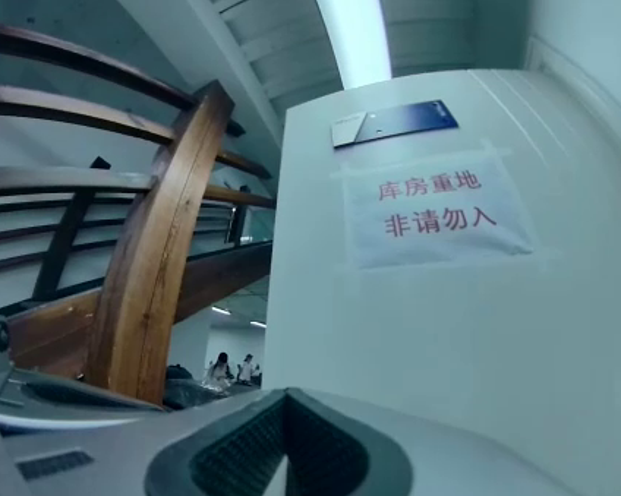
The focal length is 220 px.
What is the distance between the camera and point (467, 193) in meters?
0.34

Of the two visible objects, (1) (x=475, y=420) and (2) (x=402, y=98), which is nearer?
(1) (x=475, y=420)

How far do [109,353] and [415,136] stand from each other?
2.560ft

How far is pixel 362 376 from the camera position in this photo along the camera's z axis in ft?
0.90

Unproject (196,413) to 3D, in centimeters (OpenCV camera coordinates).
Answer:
(-4.2, 6.2, 6.3)

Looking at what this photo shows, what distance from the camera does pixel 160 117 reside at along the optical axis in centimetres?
136.7

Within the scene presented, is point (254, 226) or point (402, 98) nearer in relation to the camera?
point (402, 98)

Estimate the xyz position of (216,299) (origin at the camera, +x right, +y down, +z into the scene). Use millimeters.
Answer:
(-393, 209, 852)

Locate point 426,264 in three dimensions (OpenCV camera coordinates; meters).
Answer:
(0.175, 0.021, 0.316)

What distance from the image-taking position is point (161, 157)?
59.4 centimetres

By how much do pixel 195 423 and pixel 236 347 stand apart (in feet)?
13.04

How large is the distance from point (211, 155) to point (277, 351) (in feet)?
2.29

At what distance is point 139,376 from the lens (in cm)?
34.8

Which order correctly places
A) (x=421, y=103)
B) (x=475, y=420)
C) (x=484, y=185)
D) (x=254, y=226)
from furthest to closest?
(x=254, y=226) → (x=421, y=103) → (x=484, y=185) → (x=475, y=420)

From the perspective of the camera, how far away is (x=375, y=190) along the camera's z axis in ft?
1.33

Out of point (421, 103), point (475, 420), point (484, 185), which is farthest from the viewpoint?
point (421, 103)

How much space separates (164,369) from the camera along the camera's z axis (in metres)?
0.41

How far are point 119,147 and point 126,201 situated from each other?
495 mm

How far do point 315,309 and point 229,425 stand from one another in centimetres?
28.8

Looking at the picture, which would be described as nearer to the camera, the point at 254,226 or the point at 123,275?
the point at 123,275

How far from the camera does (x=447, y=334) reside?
264 millimetres

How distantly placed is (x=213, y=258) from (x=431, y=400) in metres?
0.87

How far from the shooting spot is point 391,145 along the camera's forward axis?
1.454ft
